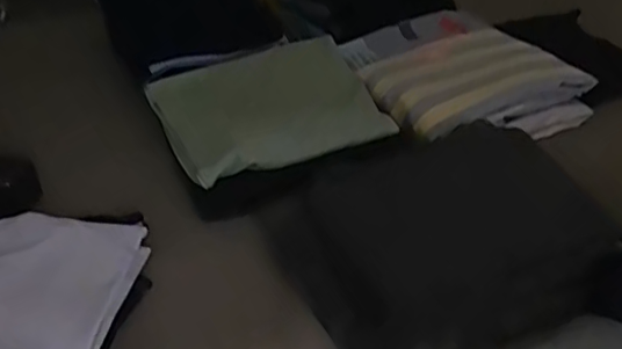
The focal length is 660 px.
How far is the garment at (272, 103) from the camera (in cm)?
82.0
